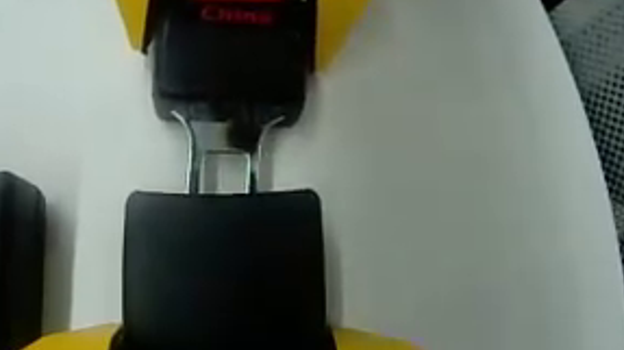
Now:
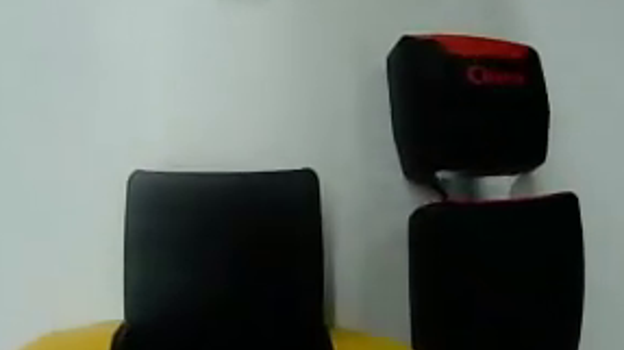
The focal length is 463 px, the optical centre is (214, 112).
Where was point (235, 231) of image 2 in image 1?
out of view
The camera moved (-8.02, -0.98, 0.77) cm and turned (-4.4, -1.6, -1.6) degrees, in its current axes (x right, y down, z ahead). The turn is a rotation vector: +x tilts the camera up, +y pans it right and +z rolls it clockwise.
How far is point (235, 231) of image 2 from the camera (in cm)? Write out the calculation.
Match in image 1: out of view, so can't triangulate
Depth by eye ~ 10.4 cm
